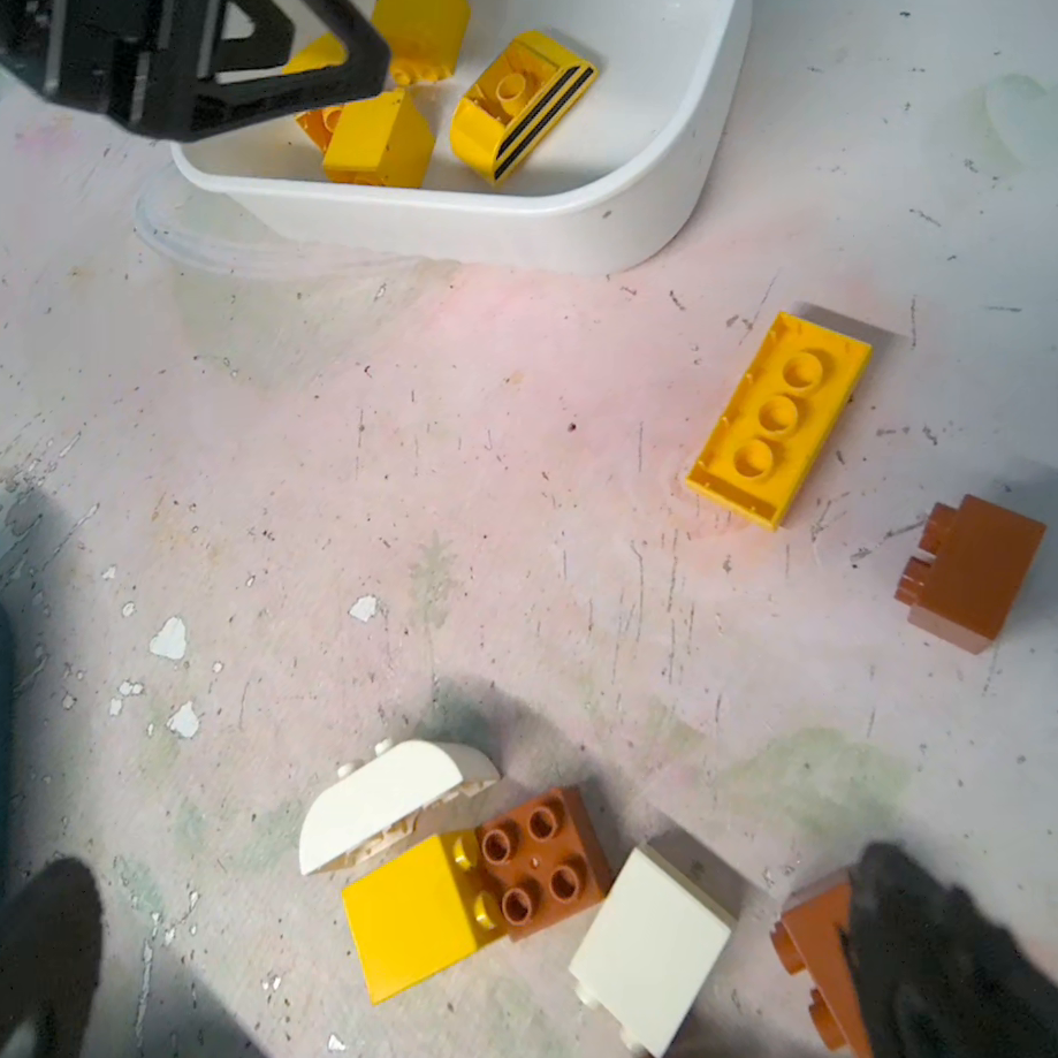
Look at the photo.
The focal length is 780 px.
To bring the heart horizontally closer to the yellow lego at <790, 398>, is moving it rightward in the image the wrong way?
Yes.
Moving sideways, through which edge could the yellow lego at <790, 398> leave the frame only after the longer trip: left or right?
Left.
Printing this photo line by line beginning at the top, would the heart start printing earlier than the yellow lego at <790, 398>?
Yes.
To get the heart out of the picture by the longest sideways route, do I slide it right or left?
Left.
